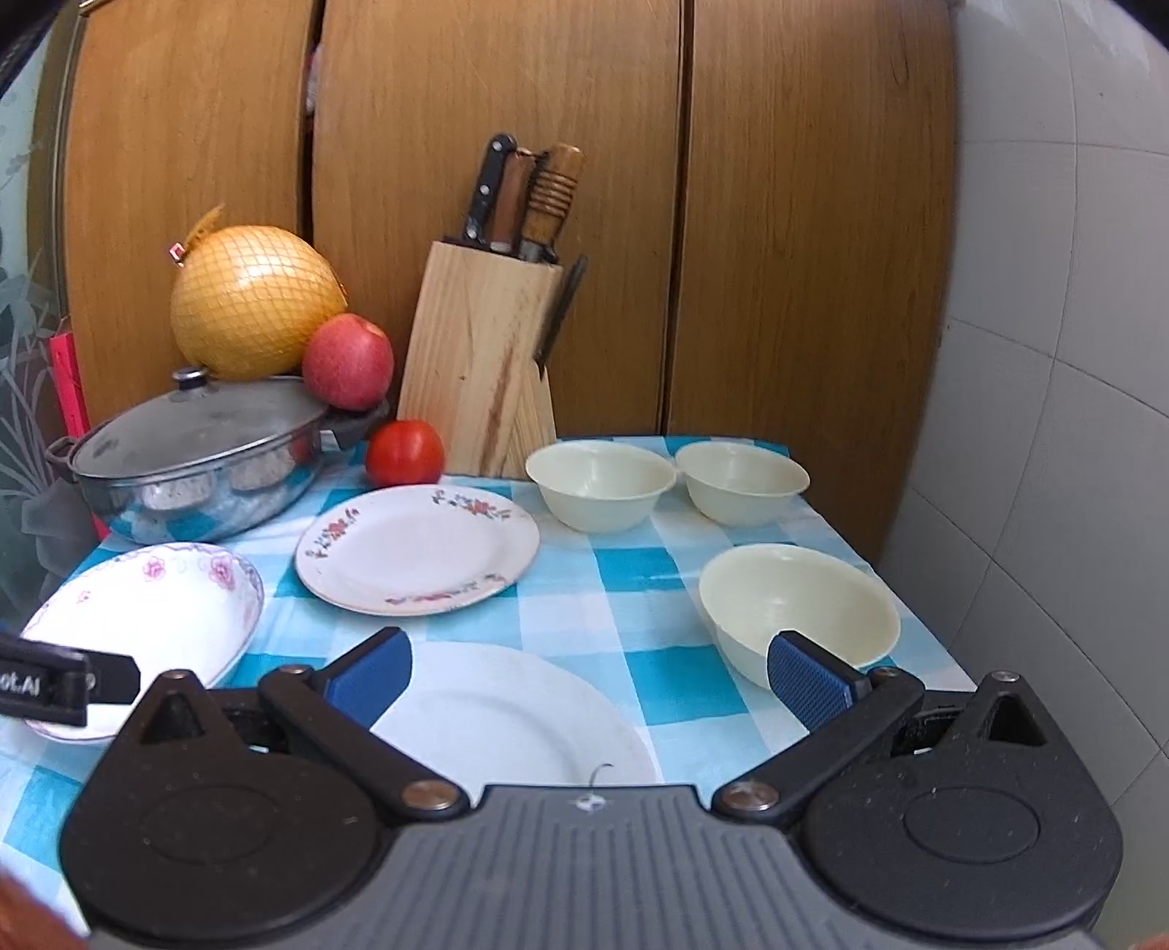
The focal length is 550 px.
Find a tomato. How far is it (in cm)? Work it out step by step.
Location: (403, 453)
Edges: (401, 420), (407, 484)
Size in pixels = √((407 - 401)² + (484 - 420)²) = 64 px
Actual size ≈ 5.5 cm
Depth = focal length × actual size / size in pixels = 550 × 5.5 / 64 = 47.3 cm
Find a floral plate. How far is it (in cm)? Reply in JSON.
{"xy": [411, 549], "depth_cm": 38.0}
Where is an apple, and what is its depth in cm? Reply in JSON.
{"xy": [347, 364], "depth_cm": 39.6}
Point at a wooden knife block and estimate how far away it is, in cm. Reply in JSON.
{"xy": [473, 381], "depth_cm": 46.5}
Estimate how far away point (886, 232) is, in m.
0.514
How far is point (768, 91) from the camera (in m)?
0.425
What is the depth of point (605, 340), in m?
0.553
